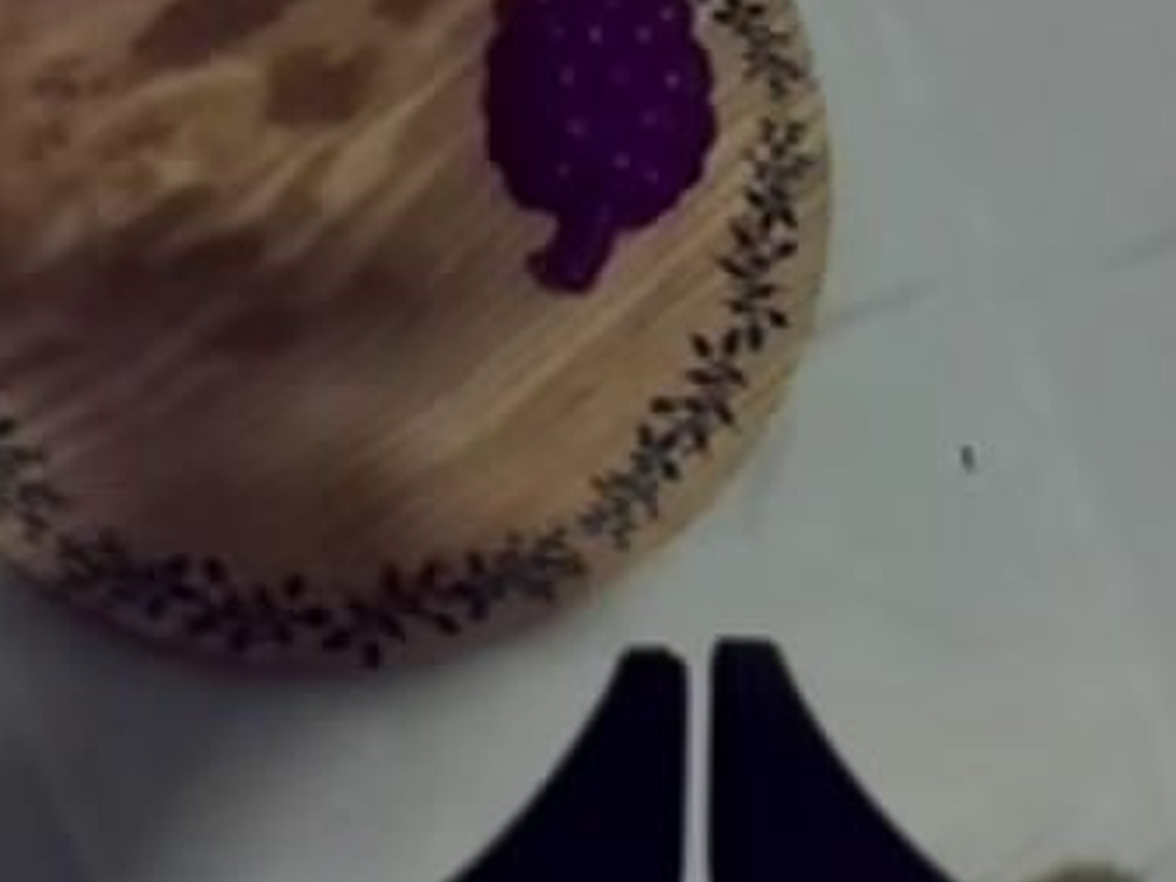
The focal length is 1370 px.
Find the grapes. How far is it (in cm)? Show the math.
Position in the image: (600, 68)
Edge pixels: (484, 112), (697, 41)
Span in the image = √((697 − 484)² + (112 − 41)²) = 225 px
Real span ≈ 6.5 cm
Depth = focal length × real span ÷ span in the image = 1370 × 6.5 ÷ 225 = 39.6 cm
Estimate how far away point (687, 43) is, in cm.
38.3
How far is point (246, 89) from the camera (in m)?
0.37
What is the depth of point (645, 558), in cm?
38.3
